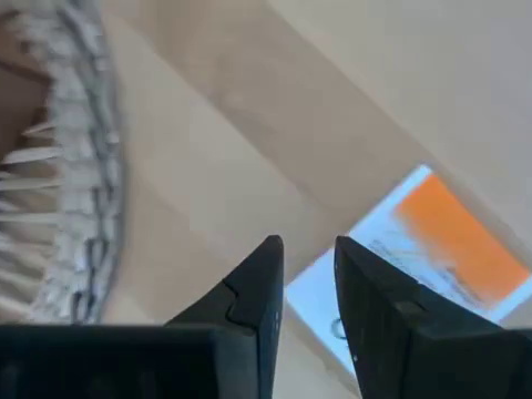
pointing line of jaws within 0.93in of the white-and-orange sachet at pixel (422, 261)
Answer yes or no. No
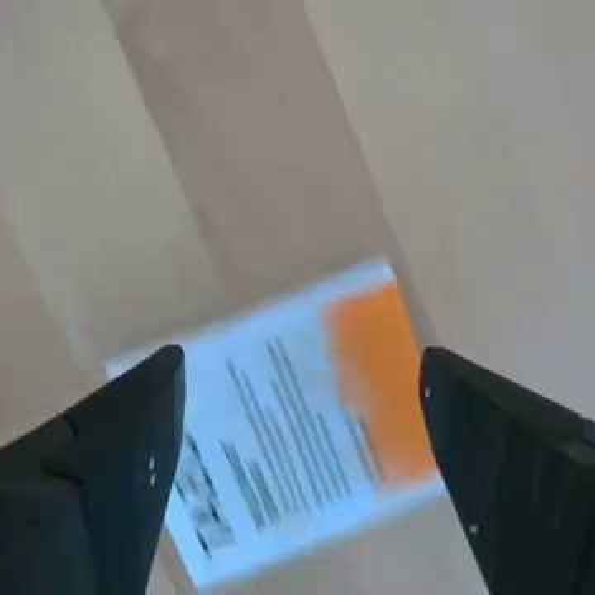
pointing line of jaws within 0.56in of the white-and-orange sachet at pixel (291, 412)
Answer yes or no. No
